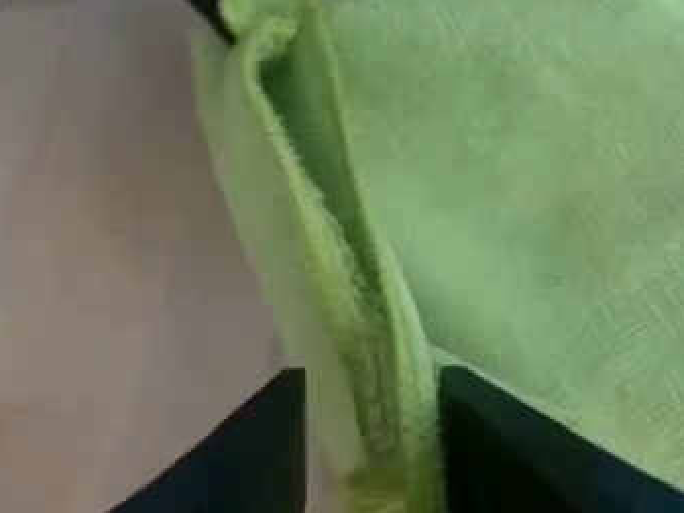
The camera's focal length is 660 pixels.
Input: Estimate the depth separation of pixel column 84, row 133 relative to pixel column 345, row 245.
1) 5.8 cm
2) 2.7 cm
3) 12.5 cm
4) 1.2 cm
Output: 1
Input: Estimate how far from the lens pixel column 532, row 108 is.
1) 14.1 cm
2) 6.7 cm
Output: 1
Input: Please report the distance between the lens and pixel column 184, row 369.
1) 30.8 cm
2) 6.9 cm
3) 14.5 cm
Output: 3
Input: camera to pixel column 491, row 133 distance pls
1) 14.1 cm
2) 64.5 cm
3) 30.2 cm
Output: 1
